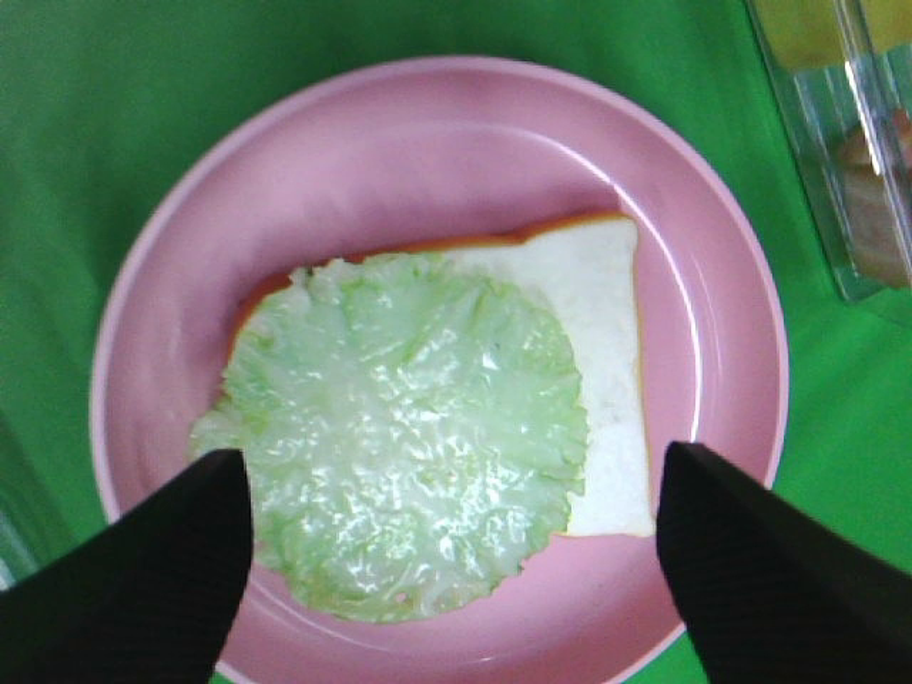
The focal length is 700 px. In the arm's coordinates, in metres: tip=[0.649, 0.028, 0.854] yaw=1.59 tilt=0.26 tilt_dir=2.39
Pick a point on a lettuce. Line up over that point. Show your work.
Lettuce: at (408, 441)
Going straight down, the gripper lands at: (394, 367)
Gap right in the picture ≈ 0.005 m
Gap up in the picture ≈ -0.024 m
Picture right, in the arm's axes = (cos(yaw), sin(yaw)) = (cos(1.59), sin(1.59)) = (-0.019, 1.000)
Picture up, in the arm's axes = (-sin(yaw), cos(yaw)) = (-1.000, -0.019)
Move = gap right * picture right + gap up * picture up = 0.005 * (-0.019, 1.000) + (-0.024) * (-1.000, -0.019) = (0.024, 0.005) m
Goal = tip + move = (0.649, 0.028) + (0.024, 0.005) = (0.673, 0.033) m
Distance to move = sqrt(0.024^2 + 0.005^2) = 0.025 m
Lined up before moving (within 0.02 m)? 0.025 >= 0.02, so no
